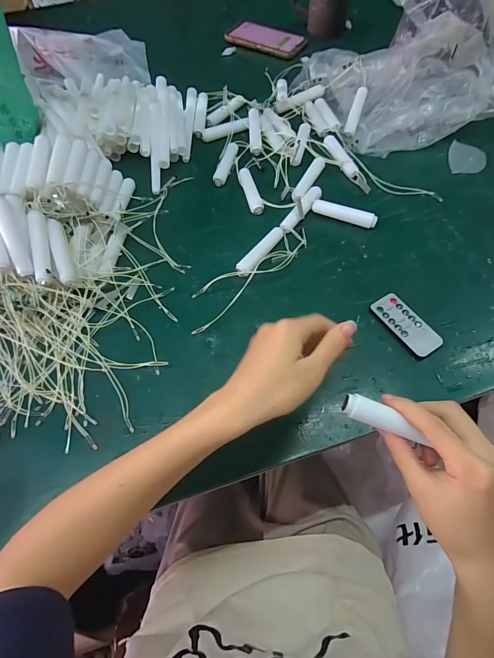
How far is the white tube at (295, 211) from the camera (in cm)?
49.4
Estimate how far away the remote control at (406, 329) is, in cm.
40.6
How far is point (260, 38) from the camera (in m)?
0.731
